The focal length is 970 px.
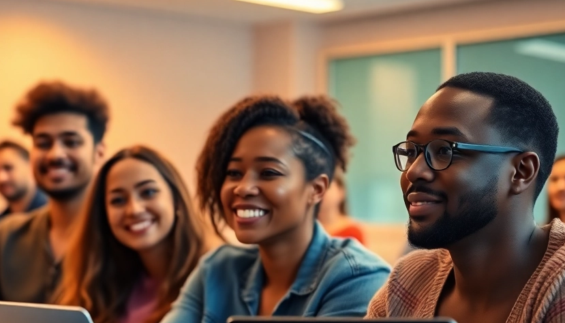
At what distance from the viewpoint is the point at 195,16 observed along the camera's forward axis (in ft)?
25.5

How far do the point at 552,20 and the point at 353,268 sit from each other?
5085 mm

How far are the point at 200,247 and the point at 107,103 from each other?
958 millimetres

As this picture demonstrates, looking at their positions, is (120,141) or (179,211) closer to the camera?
(179,211)

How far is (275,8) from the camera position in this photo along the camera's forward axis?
7.45 metres

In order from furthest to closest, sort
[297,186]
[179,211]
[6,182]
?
1. [6,182]
2. [179,211]
3. [297,186]

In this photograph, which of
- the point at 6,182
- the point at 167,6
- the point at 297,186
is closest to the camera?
the point at 297,186

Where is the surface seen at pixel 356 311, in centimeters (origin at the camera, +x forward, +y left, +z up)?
(220, -17, -34)

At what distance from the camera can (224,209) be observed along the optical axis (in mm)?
2460

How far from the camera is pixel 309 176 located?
2438 mm

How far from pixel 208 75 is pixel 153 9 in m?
0.82

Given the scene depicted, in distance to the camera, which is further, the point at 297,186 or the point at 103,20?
the point at 103,20

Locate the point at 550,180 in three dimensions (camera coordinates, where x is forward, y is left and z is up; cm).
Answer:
(537, -145, -10)

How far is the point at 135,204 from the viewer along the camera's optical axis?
2834 millimetres

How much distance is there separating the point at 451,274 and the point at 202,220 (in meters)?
1.29

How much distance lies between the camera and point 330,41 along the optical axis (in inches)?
323

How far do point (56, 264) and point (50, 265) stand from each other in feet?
0.11

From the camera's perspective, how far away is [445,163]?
160 cm

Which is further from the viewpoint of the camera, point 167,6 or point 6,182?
point 167,6

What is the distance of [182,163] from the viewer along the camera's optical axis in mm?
7782

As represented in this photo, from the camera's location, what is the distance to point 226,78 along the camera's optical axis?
26.6 ft

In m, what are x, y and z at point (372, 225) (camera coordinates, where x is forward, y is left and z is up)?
(7.87, -0.72, -0.52)

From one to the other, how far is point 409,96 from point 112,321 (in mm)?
5164
